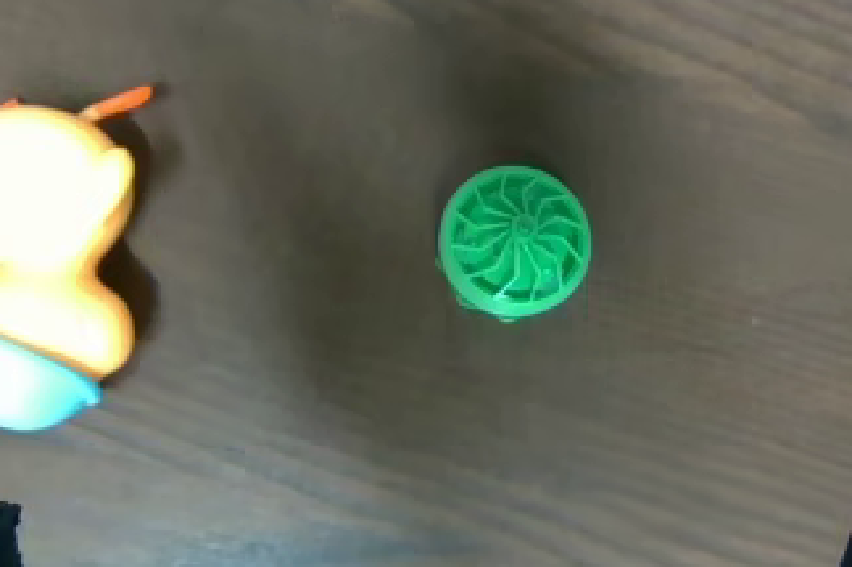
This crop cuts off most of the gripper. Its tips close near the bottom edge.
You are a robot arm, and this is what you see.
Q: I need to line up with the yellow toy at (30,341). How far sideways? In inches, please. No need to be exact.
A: 4 inches to the left.
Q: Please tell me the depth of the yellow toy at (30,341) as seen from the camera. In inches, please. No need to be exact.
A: 10 inches.
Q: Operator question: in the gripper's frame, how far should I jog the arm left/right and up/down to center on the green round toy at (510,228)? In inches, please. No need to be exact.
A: 1 inch to the right and 2 inches down.
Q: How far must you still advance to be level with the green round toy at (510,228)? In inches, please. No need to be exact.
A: 7 inches.
